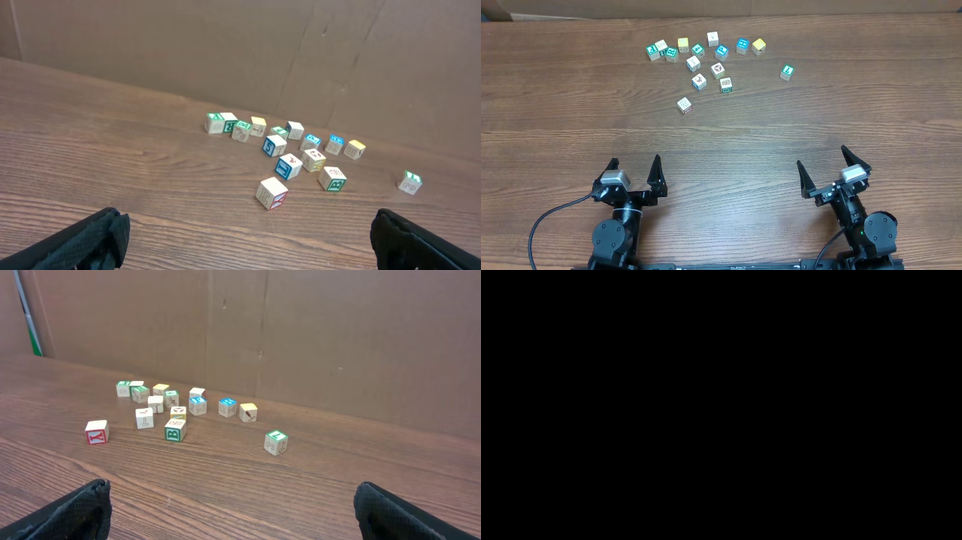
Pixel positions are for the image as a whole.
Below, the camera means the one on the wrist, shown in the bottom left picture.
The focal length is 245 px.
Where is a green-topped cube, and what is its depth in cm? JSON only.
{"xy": [276, 442], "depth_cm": 41.5}
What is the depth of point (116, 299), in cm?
70.8
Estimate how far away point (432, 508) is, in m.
0.340
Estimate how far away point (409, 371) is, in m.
0.517
